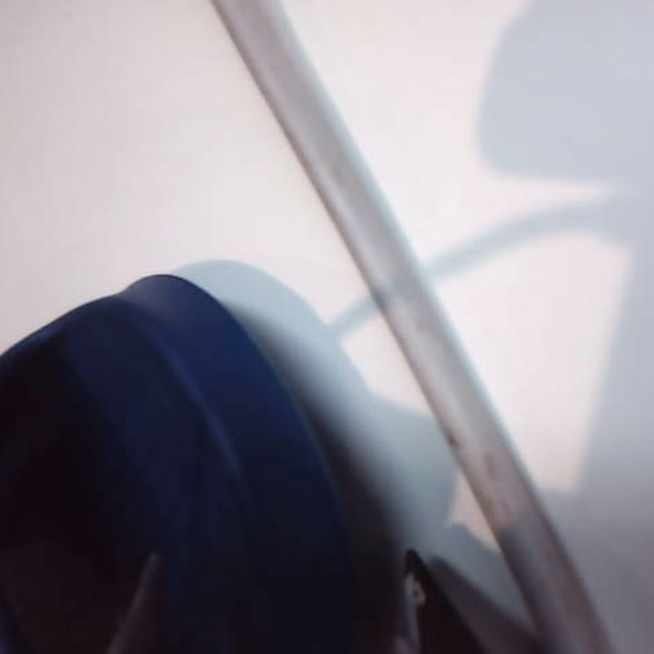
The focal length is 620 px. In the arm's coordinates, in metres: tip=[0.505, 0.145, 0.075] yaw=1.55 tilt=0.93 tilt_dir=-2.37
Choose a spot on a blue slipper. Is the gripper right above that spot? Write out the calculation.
Blue slipper: at (169, 448)
Spot straight below the gripper: (292, 563)
Offset right in the image ~ -0.036 m
Offset up in the image ~ 0.013 m
Image right, in the arm's axes = (cos(yaw), sin(yaw)) = (cos(1.55), sin(1.55)) = (0.021, 1.000)
Image up, in the arm's axes = (-sin(yaw), cos(yaw)) = (-1.000, 0.021)
Move = offset right * image right + offset up * image up = -0.036 * (0.021, 1.000) + 0.013 * (-1.000, 0.021) = (-0.014, -0.036) m
Goal = tip + move = (0.505, 0.145) + (-0.014, -0.036) = (0.491, 0.109) m
Distance to move = sqrt((-0.014)**2 + (-0.036)**2) = 0.039 m
Lined up (within 0.02 m)? 0.039 >= 0.02, so no
